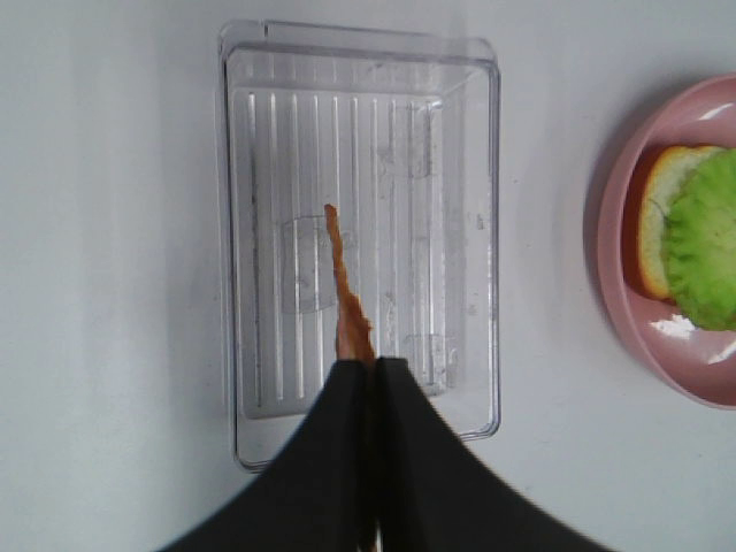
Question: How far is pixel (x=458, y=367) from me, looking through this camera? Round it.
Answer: about 13 in

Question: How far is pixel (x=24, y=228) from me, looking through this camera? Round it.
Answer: about 10 in

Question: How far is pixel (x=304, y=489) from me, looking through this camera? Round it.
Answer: about 3 in

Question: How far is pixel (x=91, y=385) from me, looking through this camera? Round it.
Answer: about 11 in

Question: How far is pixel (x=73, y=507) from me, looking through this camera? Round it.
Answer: about 11 in

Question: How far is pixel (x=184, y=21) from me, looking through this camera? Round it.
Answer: about 11 in

